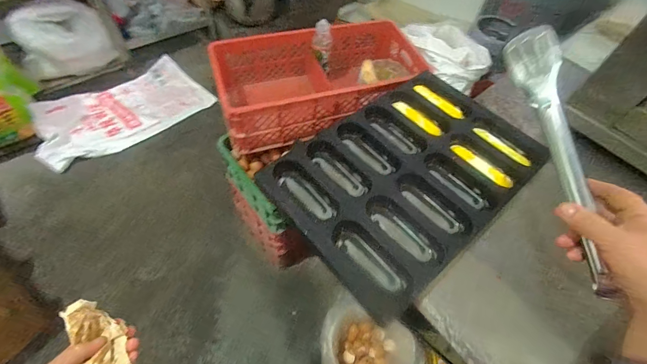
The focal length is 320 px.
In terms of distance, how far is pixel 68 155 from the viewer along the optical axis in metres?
1.631

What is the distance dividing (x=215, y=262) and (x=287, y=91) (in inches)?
30.56

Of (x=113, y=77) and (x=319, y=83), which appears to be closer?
(x=319, y=83)

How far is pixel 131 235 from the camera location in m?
1.441

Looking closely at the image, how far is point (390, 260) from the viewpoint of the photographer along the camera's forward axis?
2.117 ft

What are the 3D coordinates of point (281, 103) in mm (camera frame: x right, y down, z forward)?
(-120, -223, 907)

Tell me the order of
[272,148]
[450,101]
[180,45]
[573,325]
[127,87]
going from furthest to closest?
[180,45] → [127,87] → [272,148] → [450,101] → [573,325]

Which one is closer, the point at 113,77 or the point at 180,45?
the point at 113,77

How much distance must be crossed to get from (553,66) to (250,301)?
1.274 metres

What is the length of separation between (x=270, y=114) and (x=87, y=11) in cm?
155.7

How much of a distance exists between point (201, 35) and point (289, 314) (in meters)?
2.011

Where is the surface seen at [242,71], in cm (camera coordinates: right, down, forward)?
(-28.1, -38.4, 110.7)

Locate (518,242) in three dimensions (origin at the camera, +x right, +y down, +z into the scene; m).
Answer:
(0.411, 0.127, 0.673)

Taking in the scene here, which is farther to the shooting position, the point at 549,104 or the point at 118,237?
the point at 118,237

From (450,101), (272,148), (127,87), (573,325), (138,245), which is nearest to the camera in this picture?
(573,325)

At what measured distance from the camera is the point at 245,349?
3.987 feet

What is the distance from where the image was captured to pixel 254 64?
43.97 inches

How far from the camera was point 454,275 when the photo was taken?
650 mm

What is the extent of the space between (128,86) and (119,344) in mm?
1968

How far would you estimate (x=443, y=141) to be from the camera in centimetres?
79.8

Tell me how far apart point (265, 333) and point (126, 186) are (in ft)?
3.243

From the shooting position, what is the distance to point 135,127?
1.835 metres

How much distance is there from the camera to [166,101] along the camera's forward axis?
1971 millimetres
